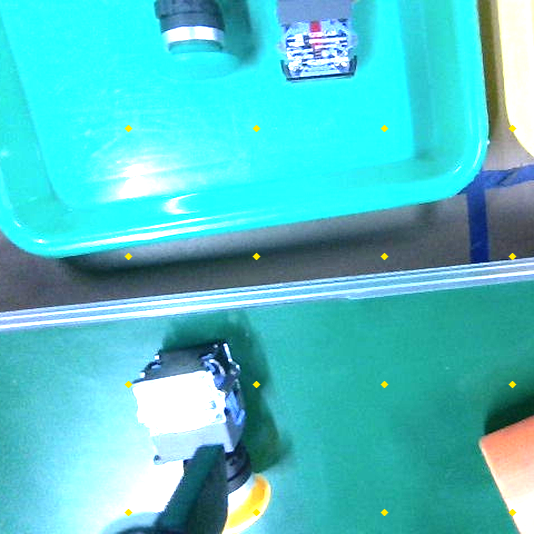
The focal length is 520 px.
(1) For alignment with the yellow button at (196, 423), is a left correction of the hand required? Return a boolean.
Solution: true
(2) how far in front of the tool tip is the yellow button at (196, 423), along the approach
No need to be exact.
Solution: roughly 59 mm
